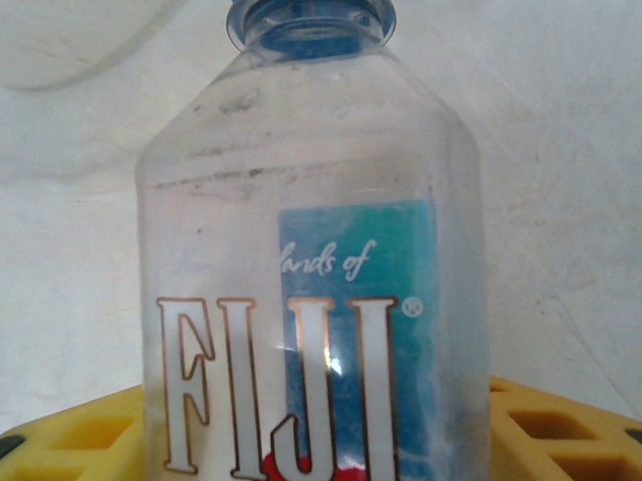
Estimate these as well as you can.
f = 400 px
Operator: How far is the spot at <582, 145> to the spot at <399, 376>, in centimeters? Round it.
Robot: roughly 11 cm
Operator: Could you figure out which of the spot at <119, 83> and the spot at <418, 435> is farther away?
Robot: the spot at <119, 83>
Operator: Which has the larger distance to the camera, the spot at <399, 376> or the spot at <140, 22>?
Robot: the spot at <140, 22>
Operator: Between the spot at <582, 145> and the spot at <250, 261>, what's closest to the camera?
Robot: the spot at <250, 261>
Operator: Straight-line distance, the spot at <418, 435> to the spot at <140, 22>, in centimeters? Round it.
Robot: roughly 20 cm
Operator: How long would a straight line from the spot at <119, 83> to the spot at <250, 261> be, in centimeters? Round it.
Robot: roughly 17 cm
